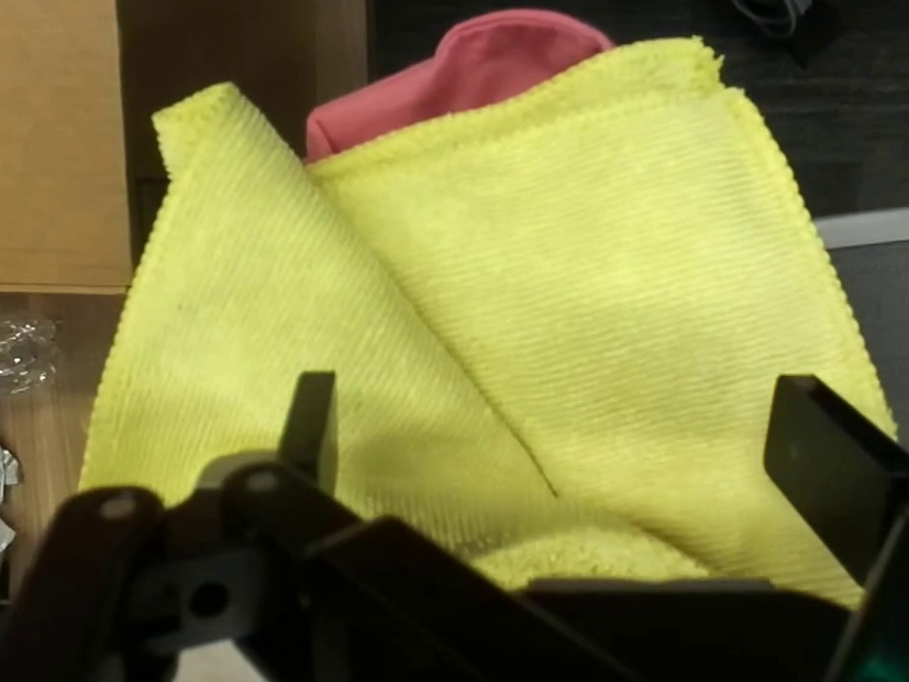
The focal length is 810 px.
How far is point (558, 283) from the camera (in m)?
0.177
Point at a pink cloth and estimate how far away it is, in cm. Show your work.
Position in the image: (505, 51)
Endpoints: (308, 119), (588, 25)
Size in the image = sqrt((588 - 308)^2 + (119 - 25)^2) = 295 px
Actual size: about 7.2 cm
Depth = focal length * actual size / size in the image = 810 * 7.2 / 295 = 19.8 cm
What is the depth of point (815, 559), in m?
0.166
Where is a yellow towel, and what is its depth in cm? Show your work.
Position in the image: (544, 271)
Endpoints: (131, 291), (855, 324)
Size in the image = sqrt((855 - 131)^2 + (324 - 291)^2) = 725 px
Actual size: about 15.5 cm
Depth = focal length * actual size / size in the image = 810 * 15.5 / 725 = 17.3 cm
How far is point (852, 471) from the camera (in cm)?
13.1
